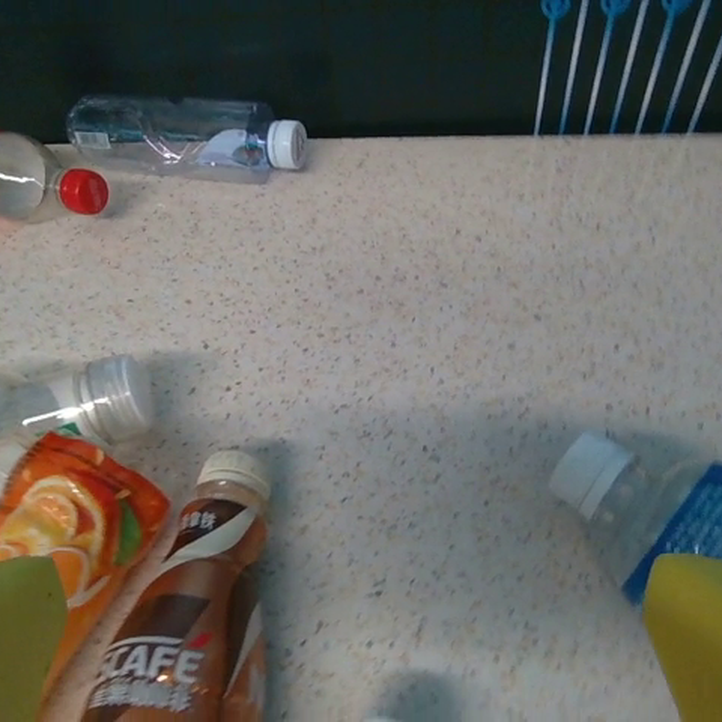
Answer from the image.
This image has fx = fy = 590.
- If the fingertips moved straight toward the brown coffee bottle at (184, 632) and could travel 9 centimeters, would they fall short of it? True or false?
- true
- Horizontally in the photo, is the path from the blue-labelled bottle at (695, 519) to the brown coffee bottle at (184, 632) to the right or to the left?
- left
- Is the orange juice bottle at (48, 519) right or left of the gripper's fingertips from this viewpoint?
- left
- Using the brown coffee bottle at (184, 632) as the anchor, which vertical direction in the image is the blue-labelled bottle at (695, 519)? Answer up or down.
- up
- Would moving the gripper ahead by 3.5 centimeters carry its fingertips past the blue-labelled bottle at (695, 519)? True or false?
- false
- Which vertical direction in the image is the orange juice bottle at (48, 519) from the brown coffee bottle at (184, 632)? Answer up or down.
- up
